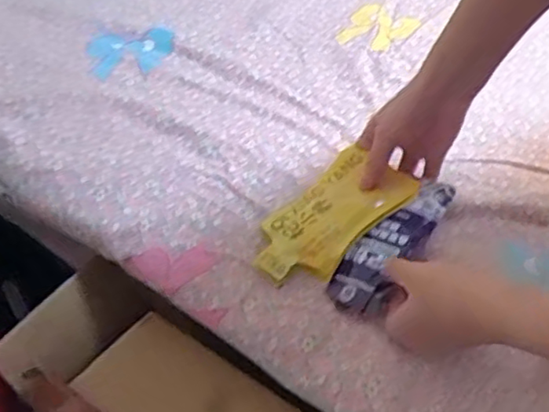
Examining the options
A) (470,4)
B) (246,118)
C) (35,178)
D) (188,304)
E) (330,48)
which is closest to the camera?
(470,4)

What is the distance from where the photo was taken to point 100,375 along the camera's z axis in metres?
0.528

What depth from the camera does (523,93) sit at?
719mm

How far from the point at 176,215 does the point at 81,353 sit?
16.6 cm

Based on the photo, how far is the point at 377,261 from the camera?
51.6cm

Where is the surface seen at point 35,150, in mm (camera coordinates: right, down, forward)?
(-238, -55, 624)

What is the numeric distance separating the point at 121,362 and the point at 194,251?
114 mm

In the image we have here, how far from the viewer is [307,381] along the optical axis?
478 millimetres

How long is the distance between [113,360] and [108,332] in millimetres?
69

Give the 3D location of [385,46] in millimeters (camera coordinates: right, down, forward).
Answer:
(142, -204, 779)

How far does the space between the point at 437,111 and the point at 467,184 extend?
0.122 metres

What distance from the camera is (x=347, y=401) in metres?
0.461

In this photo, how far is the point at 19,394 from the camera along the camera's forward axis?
59.0 cm

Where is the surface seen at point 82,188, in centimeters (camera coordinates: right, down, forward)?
(-18.2, -1.7, 58.9)

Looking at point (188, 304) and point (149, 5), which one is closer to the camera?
point (188, 304)

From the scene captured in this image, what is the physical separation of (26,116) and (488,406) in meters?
0.530

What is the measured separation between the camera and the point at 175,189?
0.582 meters

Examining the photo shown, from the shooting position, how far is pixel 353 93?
2.347 ft

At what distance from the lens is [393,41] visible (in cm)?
78.5

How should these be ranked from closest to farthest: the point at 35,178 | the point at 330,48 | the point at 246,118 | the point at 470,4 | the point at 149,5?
the point at 470,4, the point at 35,178, the point at 246,118, the point at 330,48, the point at 149,5

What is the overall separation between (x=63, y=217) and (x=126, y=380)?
17.0 centimetres

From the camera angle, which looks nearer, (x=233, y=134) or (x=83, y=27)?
(x=233, y=134)

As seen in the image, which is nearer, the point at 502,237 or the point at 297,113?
the point at 502,237
